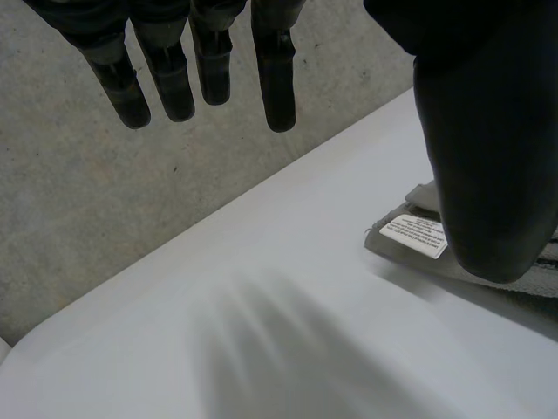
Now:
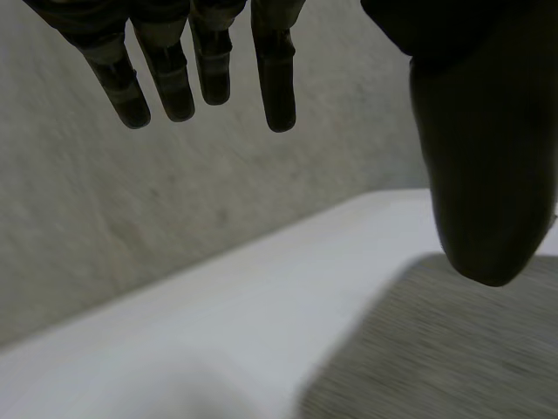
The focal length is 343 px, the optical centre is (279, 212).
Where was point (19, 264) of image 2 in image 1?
[220, 138]
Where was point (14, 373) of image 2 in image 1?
[248, 210]
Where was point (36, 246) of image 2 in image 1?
[227, 122]
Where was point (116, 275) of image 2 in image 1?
[287, 141]
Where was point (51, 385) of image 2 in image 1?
[287, 207]
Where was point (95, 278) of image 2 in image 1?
[273, 145]
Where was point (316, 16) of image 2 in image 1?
out of view
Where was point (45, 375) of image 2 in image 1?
[276, 206]
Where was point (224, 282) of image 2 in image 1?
[388, 127]
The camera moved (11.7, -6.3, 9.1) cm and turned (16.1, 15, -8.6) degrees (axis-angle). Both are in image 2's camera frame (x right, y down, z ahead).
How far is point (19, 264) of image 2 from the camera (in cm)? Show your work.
In image 1: (220, 138)
Lens distortion: small
Corrected for the turn = (220, 138) rotated by (-16.1, -15, 8.6) degrees = (129, 218)
Shift in x = 129 - 19 = 110 px
Pixels from centre = 129 - 279 = -150 px
Depth = (focal length * move right - pixels from centre * move ahead) / shift = (343 * 11.7 - (-150) * 9.1) / 110 = (4013.1 - (-1365)) / 110 = 5378.1 / 110 = 48.9 cm
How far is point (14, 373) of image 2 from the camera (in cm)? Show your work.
In image 1: (248, 210)
Lens distortion: small
Corrected for the turn = (248, 210) rotated by (-16.1, -15, 8.6) degrees = (143, 300)
Shift in x = 143 - 14 = 129 px
Pixels from centre = 143 - 279 = -136 px
Depth = (focal length * move right - pixels from centre * move ahead) / shift = (343 * 11.7 - (-136) * 9.1) / 129 = (4013.1 - (-1237.6)) / 129 = 5250.7 / 129 = 40.7 cm
